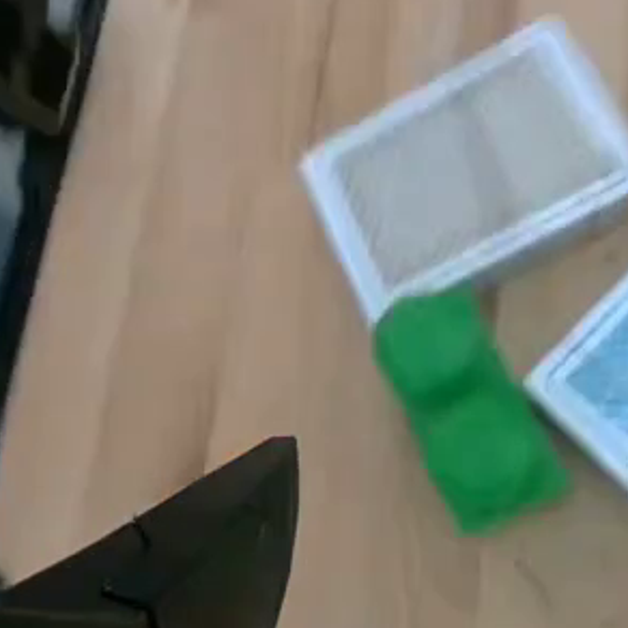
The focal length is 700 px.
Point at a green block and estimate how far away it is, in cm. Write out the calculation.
Location: (495, 472)
Endpoints: (404, 299), (519, 513)
Apparent size = √((519 − 404)² + (513 − 299)²) = 243 px
Actual size ≈ 6.2 cm
Distance = focal length × actual size ÷ apparent size = 700 × 6.2 ÷ 243 = 17.9 cm
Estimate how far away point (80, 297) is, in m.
0.261
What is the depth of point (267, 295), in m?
0.236
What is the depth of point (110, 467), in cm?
23.6
